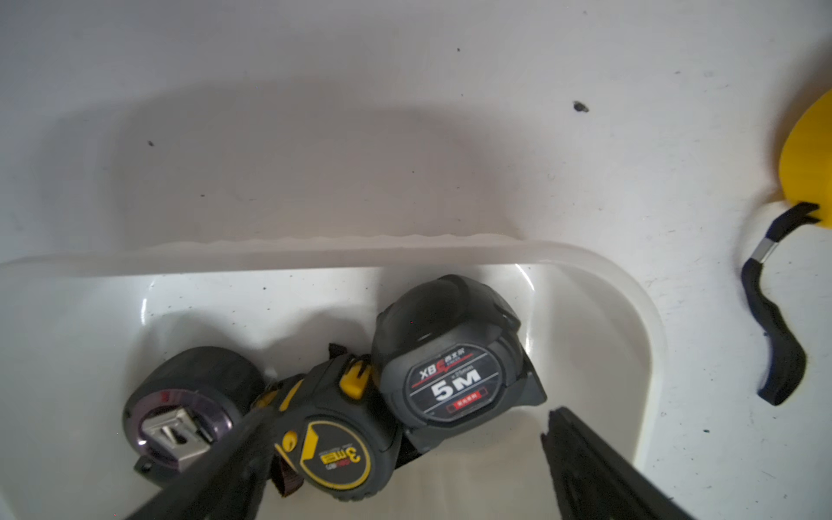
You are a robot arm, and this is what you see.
[request] Left or right of the gripper: the black tape measure at (455, 372)? Reply in plain English.
[reply] The black tape measure at (455, 372) is positioned to the gripper's right.
[request] How far ahead of your fingertips is the black tape measure at (455, 372), counting only the way the gripper faces (cm)? Reply in plain English.
[reply] Along the gripper's pointing direction, the black tape measure at (455, 372) lies ahead of the fingertips by 2.5 cm.
